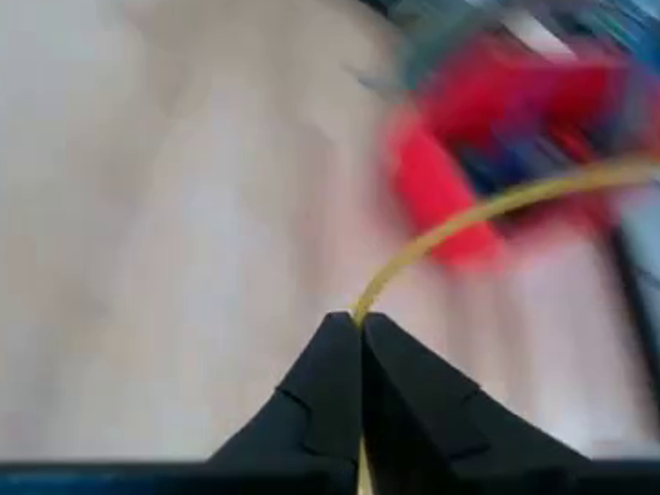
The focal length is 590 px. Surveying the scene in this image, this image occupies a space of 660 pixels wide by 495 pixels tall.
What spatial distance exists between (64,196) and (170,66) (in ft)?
0.36

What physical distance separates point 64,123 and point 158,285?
89 millimetres

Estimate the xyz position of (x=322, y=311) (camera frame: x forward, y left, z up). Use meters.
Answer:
(0.308, 0.004, -0.033)

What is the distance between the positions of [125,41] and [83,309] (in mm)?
159

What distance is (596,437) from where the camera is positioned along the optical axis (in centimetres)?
40.1

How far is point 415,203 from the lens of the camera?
0.38 meters

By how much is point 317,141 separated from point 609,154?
11.12 inches

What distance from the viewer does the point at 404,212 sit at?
389 mm

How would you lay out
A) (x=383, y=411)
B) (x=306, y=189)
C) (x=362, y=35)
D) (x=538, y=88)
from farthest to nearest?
(x=362, y=35), (x=538, y=88), (x=306, y=189), (x=383, y=411)

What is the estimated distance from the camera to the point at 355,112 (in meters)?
0.41

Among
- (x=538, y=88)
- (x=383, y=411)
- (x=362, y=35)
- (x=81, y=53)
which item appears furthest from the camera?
(x=362, y=35)

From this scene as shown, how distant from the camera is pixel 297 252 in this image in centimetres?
31.6

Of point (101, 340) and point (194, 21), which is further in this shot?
point (194, 21)

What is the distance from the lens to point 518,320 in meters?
0.41

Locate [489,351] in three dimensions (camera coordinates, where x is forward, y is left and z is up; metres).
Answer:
(0.375, -0.099, -0.065)

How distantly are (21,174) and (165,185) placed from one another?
0.07 metres

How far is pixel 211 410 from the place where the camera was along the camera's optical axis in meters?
0.25

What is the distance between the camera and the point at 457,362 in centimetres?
35.3

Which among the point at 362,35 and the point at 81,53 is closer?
the point at 81,53

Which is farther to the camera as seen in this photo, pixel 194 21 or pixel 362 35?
pixel 362 35

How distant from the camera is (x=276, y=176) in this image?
0.33 meters

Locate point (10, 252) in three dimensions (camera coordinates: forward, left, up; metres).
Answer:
(0.225, 0.127, -0.002)

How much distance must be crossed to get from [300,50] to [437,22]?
0.16 meters
